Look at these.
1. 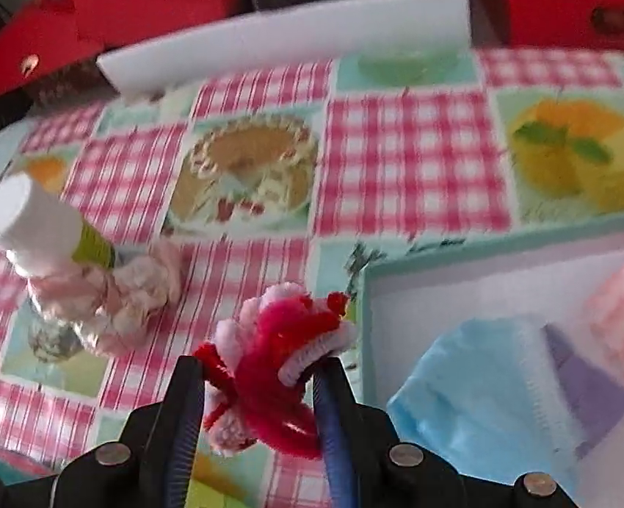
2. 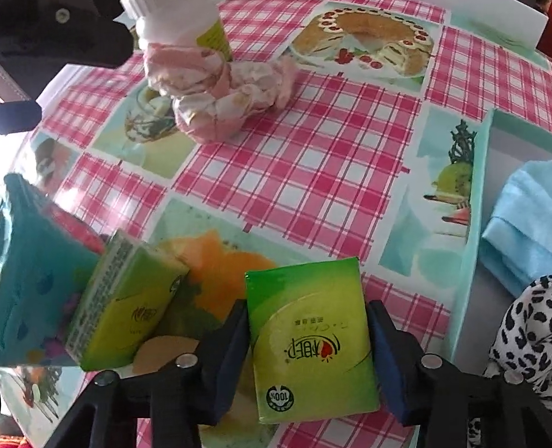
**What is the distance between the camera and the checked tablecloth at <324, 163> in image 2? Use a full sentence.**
The checked tablecloth at <324, 163> in image 2 lies at roughly 15.8 cm from the camera.

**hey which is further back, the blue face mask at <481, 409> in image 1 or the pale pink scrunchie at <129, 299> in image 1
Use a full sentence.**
Between the blue face mask at <481, 409> in image 1 and the pale pink scrunchie at <129, 299> in image 1, the greater distance from the camera belongs to the pale pink scrunchie.

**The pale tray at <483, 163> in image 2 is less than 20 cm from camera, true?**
Yep.

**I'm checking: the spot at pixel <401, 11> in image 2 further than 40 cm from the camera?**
Nope.

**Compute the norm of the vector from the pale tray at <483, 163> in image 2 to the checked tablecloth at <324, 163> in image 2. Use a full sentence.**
As the crow flies, the pale tray at <483, 163> in image 2 to the checked tablecloth at <324, 163> in image 2 is 8.6 cm.

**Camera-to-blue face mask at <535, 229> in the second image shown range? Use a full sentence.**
The depth at the blue face mask at <535, 229> in the second image shown is 8.4 cm.

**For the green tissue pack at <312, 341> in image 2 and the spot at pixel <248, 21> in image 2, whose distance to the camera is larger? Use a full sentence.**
As for the green tissue pack at <312, 341> in image 2 and the spot at pixel <248, 21> in image 2, the farther away is the spot at pixel <248, 21> in image 2.

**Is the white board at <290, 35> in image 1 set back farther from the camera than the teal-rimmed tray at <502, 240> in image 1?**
Yep.

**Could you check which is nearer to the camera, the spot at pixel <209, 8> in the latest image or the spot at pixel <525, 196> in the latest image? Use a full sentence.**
From the camera's viewpoint, the closer of the spot at pixel <209, 8> in the latest image and the spot at pixel <525, 196> in the latest image is the spot at pixel <525, 196> in the latest image.

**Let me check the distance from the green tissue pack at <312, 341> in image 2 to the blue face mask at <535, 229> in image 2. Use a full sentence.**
The green tissue pack at <312, 341> in image 2 and the blue face mask at <535, 229> in image 2 are 10.5 cm apart.

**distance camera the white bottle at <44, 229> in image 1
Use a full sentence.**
The white bottle at <44, 229> in image 1 sits 23.9 cm from the camera.

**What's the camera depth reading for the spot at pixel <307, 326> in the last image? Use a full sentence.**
Seen from the camera, the spot at pixel <307, 326> in the last image lies at a depth of 10.3 cm.

